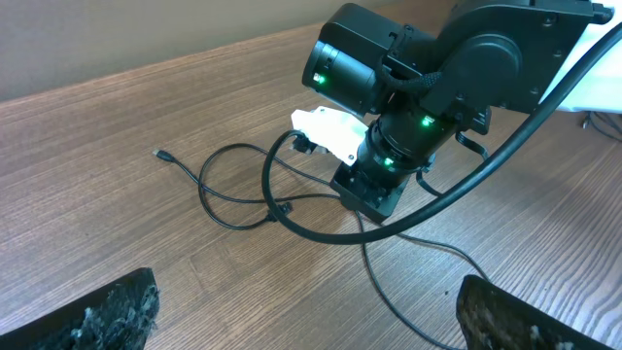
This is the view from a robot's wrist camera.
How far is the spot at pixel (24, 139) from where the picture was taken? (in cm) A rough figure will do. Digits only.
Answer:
36
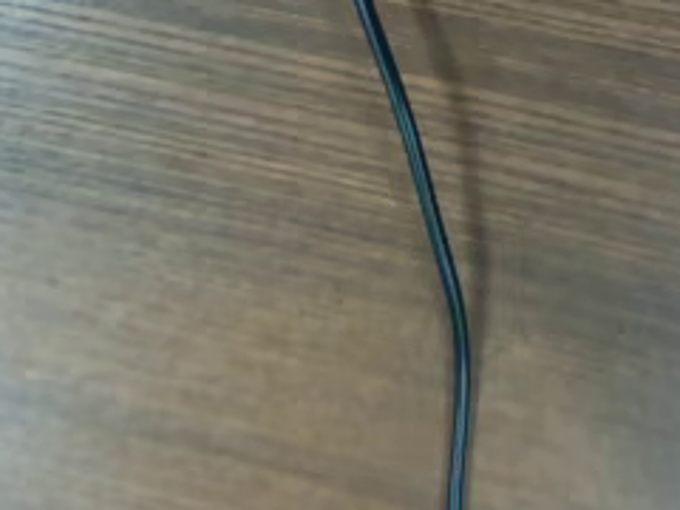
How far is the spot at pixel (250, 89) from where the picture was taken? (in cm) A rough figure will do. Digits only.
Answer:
20
